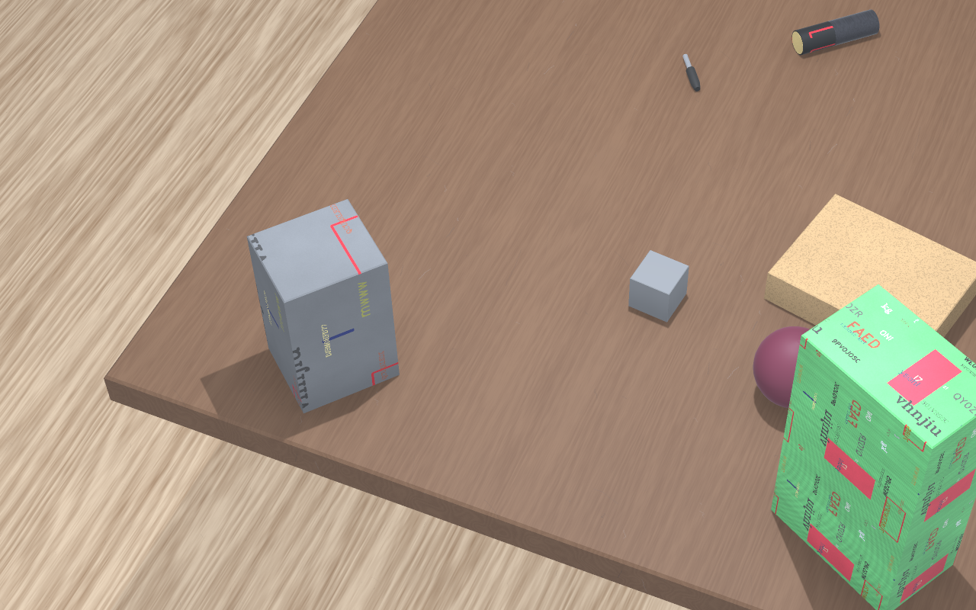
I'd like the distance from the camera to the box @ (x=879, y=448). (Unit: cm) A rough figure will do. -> 102 cm
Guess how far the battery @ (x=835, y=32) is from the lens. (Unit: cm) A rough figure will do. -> 145 cm
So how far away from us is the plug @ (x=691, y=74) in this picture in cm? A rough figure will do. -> 144 cm
